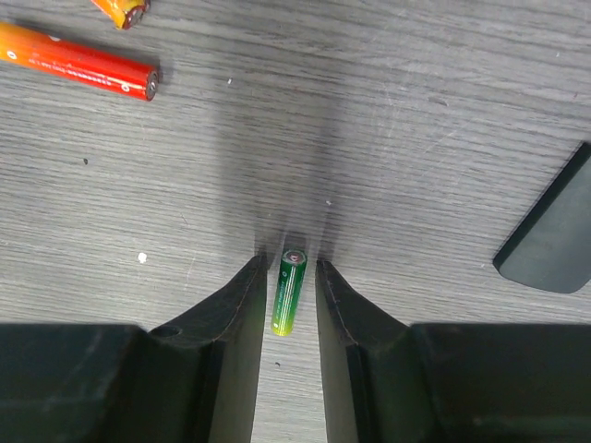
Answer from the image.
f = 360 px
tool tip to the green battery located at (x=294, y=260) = 7 mm
